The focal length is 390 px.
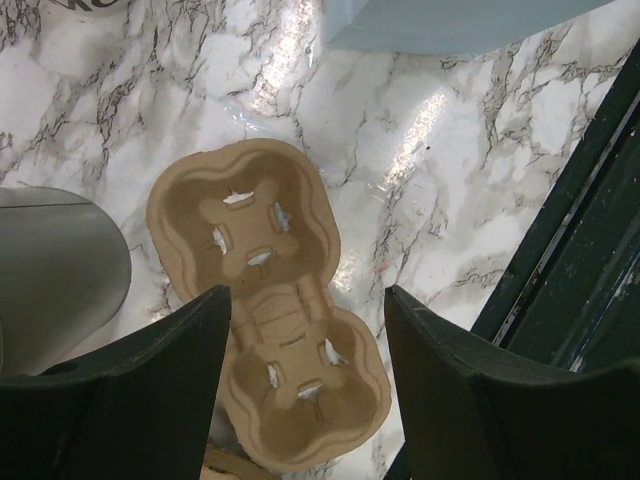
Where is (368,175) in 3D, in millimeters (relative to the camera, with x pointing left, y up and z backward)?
(-33, 50, -284)

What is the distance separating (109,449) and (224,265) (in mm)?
212

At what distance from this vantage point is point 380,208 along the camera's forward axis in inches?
11.36

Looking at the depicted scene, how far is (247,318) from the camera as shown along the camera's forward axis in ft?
0.810

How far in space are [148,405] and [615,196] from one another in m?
0.371

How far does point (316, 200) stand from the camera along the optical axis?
0.237m

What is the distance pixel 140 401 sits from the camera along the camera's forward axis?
77mm

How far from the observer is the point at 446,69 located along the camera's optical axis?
28.2 cm

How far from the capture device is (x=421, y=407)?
97 mm

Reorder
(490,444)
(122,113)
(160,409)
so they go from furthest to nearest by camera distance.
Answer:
1. (122,113)
2. (160,409)
3. (490,444)

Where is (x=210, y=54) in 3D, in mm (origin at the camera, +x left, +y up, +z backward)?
(74, 126, -257)

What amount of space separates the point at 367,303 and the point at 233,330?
10.4cm

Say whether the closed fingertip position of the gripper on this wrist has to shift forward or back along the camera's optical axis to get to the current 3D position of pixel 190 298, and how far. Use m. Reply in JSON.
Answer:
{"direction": "forward", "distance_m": 0.084}

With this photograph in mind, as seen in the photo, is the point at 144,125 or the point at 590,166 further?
the point at 590,166

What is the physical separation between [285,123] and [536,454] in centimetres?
25.2

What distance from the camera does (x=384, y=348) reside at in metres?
0.304

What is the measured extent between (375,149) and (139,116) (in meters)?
0.162

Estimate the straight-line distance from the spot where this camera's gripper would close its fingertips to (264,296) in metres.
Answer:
0.099

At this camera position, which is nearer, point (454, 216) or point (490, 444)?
point (490, 444)

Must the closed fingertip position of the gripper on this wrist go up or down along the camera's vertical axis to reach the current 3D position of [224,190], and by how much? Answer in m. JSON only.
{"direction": "up", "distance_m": 0.054}

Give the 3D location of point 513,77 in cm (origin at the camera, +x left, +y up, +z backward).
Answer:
(-14.3, 12.5, -29.0)

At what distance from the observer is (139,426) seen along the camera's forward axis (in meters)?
0.076

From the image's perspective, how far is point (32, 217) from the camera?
182 mm

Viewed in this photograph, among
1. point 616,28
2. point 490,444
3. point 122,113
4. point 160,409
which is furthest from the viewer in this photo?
point 616,28

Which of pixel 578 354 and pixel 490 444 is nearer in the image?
pixel 490 444

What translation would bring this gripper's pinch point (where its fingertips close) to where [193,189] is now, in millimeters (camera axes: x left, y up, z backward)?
(73, 53, -92)

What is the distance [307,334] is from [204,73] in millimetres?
195
